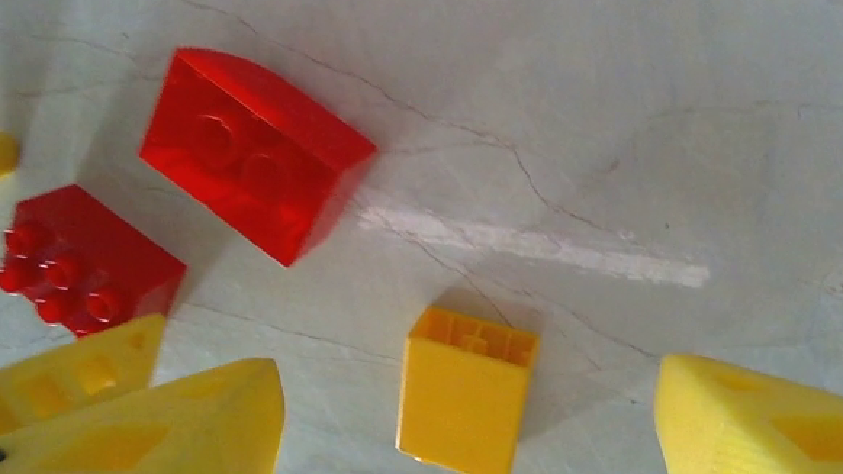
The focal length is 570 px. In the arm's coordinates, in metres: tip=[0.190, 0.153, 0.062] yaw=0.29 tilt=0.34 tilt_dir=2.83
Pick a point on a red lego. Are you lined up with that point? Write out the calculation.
Red lego: at (237, 136)
Going straight down, the gripper lands at: (525, 256)
Gap right in the image ~ -0.063 m
Gap up in the image ~ 0.032 m
Image right, in the arm's axes = (cos(yaw), sin(yaw)) = (cos(0.29), sin(0.29)) = (0.958, 0.286)
Image up, in the arm's axes = (-sin(yaw), cos(yaw)) = (-0.286, 0.958)
Move = gap right * image right + gap up * image up = -0.063 * (0.958, 0.286) + 0.032 * (-0.286, 0.958) = (-0.070, 0.013) m
Goal = tip + move = (0.190, 0.153) + (-0.070, 0.013) = (0.120, 0.166) m
Length of the move = sqrt((-0.070)**2 + 0.013**2) = 0.071 m
Lined up (within 0.02 m)? 0.071 >= 0.02, so no
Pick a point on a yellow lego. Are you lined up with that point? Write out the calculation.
Yellow lego: at (466, 364)
Going straight down, the gripper lands at: (525, 256)
Gap right in the image ~ -0.012 m
Gap up in the image ~ -0.025 m
Image right, in the arm's axes = (cos(yaw), sin(yaw)) = (cos(0.29), sin(0.29)) = (0.958, 0.286)
Image up, in the arm's axes = (-sin(yaw), cos(yaw)) = (-0.286, 0.958)
Move = gap right * image right + gap up * image up = -0.012 * (0.958, 0.286) + (-0.025) * (-0.286, 0.958) = (-0.004, -0.027) m
Goal = tip + move = (0.190, 0.153) + (-0.004, -0.027) = (0.186, 0.126) m
Length of the move = sqrt((-0.004)**2 + (-0.027)**2) = 0.027 m
Lined up (within 0.02 m)? 0.027 >= 0.02, so no
